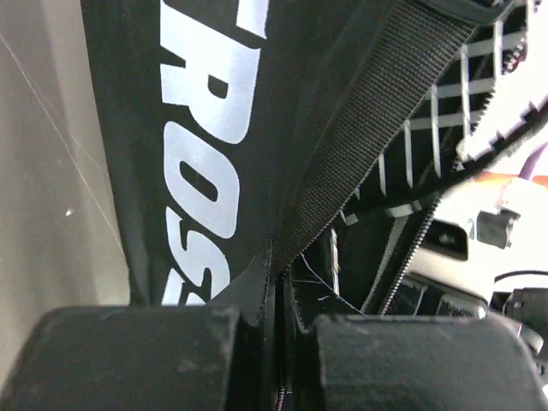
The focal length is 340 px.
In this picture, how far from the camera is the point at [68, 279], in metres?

0.228

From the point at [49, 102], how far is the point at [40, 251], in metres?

0.095

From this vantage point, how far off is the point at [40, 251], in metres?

0.212

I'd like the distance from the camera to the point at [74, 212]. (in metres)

0.227

